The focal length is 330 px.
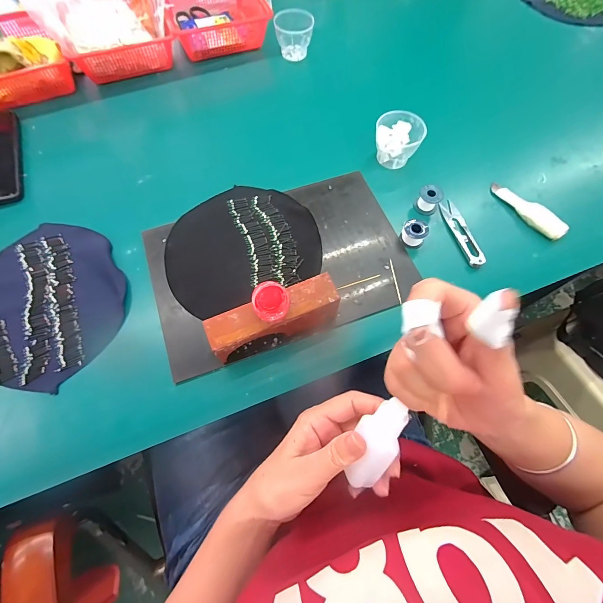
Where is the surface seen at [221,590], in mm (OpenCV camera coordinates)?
(-64, 229, 260)

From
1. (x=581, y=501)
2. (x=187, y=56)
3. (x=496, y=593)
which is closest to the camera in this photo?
(x=496, y=593)

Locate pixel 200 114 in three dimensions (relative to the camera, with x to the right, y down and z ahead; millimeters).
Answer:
(-189, -350, 615)

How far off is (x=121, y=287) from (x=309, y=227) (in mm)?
234

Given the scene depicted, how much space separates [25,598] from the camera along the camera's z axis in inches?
12.41

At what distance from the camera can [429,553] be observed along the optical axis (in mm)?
208

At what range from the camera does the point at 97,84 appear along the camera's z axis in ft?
1.790

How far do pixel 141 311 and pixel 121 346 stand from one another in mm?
43

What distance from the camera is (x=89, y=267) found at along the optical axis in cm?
39.4

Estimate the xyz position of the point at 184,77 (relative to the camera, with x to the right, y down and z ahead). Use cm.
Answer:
(-20.6, -39.5, 57.8)

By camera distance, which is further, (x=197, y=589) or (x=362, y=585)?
(x=197, y=589)

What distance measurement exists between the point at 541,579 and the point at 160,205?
2.201 feet

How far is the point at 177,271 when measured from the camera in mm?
390

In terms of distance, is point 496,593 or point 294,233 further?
point 294,233

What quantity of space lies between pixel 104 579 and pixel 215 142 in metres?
1.091

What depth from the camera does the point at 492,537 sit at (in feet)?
0.686

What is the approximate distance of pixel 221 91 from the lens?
23.87 inches

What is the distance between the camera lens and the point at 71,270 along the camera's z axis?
1.295 feet

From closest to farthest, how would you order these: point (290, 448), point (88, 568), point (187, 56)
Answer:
point (290, 448)
point (187, 56)
point (88, 568)

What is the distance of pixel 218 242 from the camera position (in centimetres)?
40.7

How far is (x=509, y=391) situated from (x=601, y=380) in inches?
22.92

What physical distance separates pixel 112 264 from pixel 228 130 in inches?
15.34
